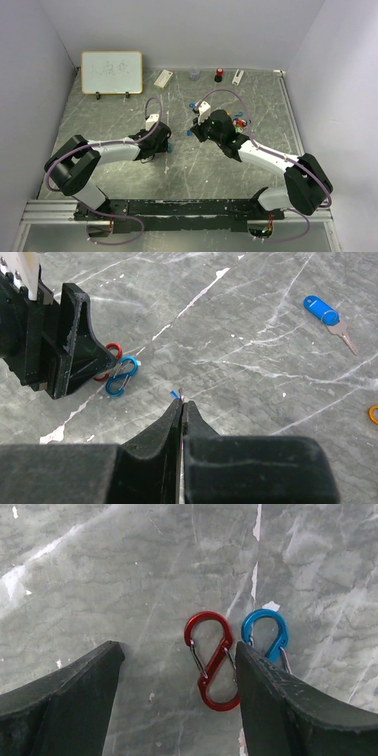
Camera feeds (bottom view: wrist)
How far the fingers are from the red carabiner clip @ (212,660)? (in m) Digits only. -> 0.013
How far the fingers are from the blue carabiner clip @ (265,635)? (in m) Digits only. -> 0.039
